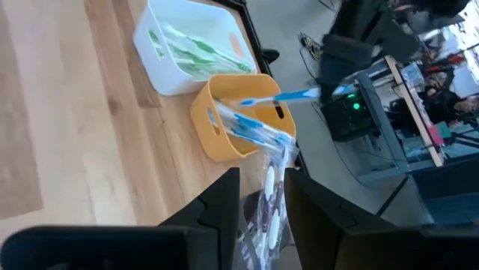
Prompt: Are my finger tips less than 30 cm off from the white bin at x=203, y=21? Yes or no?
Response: No

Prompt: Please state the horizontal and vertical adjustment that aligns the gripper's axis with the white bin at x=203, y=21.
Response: Left by 8.2 cm; up by 10.0 cm

